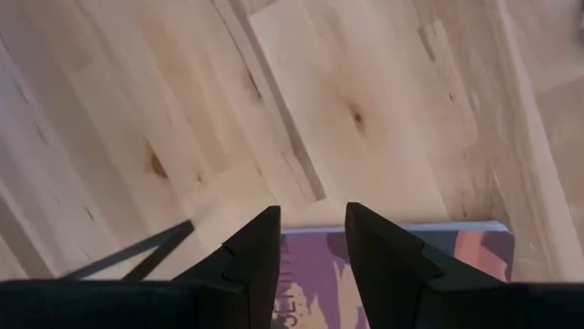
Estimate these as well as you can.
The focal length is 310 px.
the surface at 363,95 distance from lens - 10.1 inches
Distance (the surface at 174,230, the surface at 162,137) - 3.6 inches
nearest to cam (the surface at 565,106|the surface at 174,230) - The surface at 565,106
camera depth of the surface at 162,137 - 11.3 inches
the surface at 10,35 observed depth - 11.2 inches
